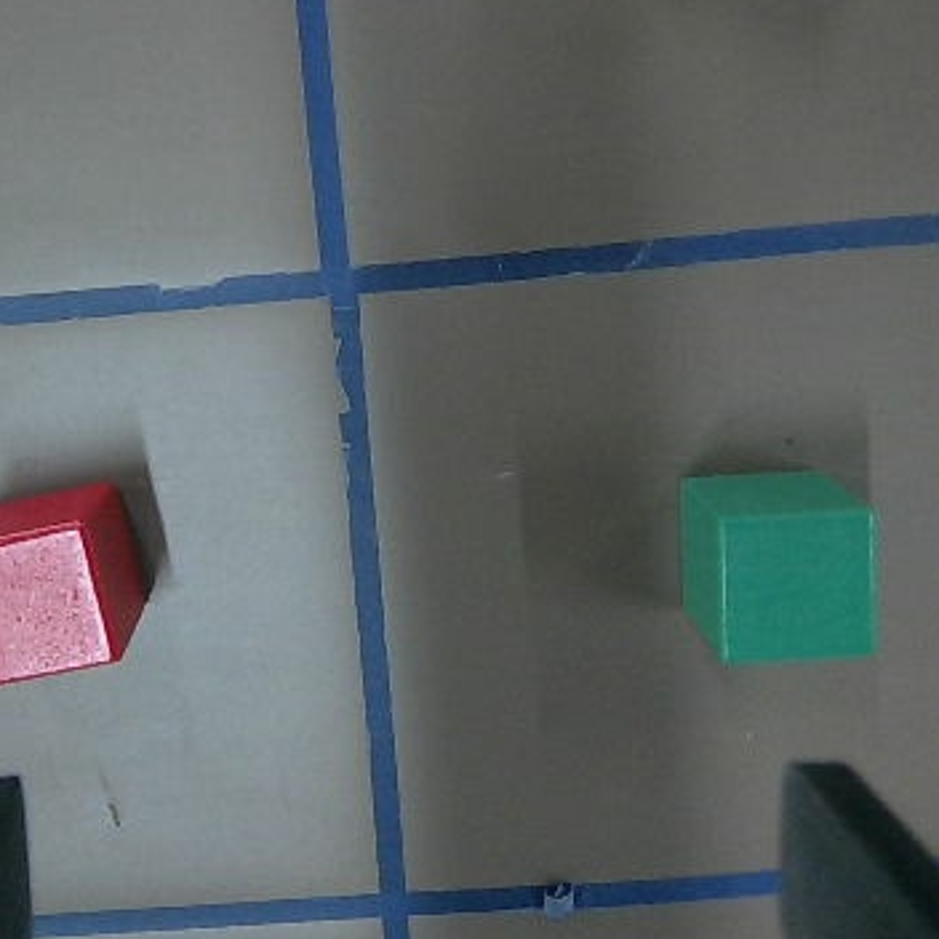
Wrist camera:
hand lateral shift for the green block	13.7 cm to the right.
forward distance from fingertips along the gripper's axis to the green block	22.8 cm.
